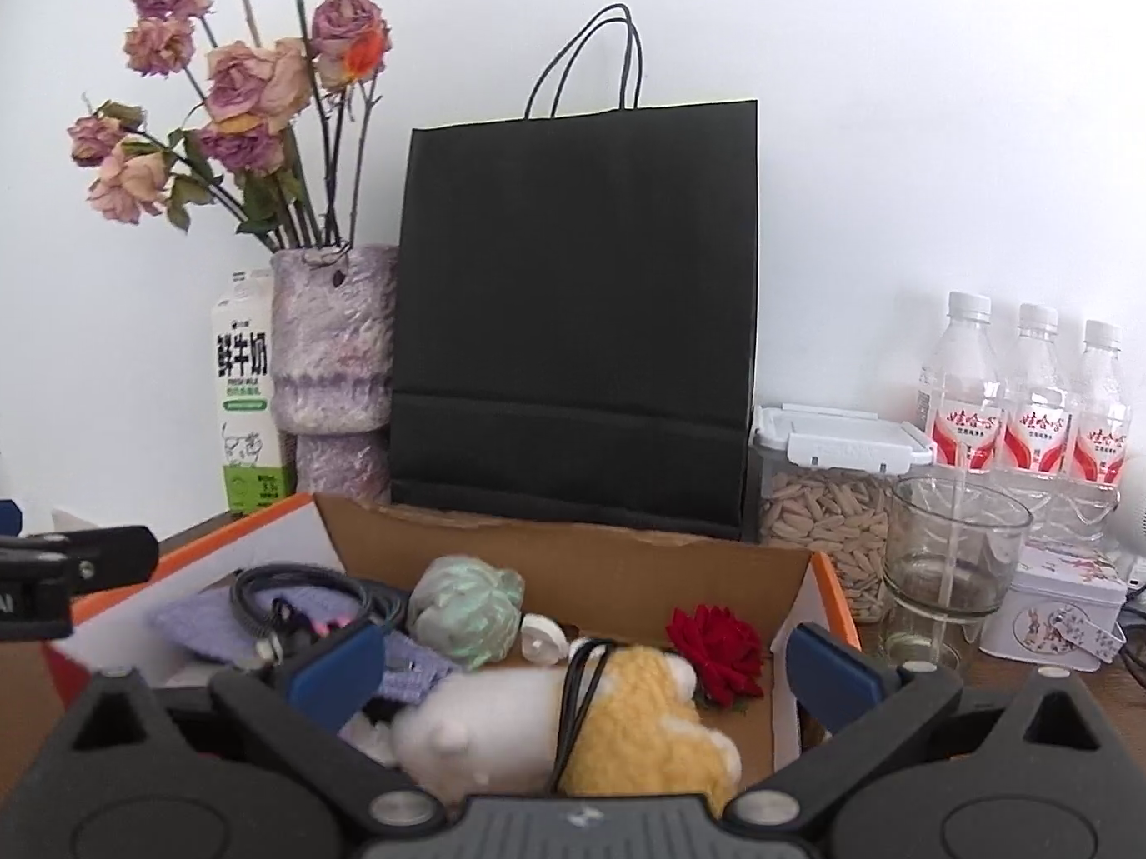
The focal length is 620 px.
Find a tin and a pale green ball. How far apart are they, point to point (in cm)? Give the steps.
Tin: at (1061, 612), depth ≈ 30.3 cm
Pale green ball: at (465, 604), depth ≈ 31.0 cm
Difference across the image ≈ 36.3 cm
Depth difference = 31.0 - 30.3 = 0.7 cm
Distance = √(difference across the image² + depth difference²) = √(36.3² + 0.7²) = 36.3 cm
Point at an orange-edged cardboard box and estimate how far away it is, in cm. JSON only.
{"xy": [586, 546], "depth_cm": 35.0}
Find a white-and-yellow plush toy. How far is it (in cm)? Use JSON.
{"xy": [586, 729], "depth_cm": 20.2}
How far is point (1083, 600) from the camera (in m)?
0.295
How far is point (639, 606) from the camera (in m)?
0.352
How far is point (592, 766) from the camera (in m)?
0.185
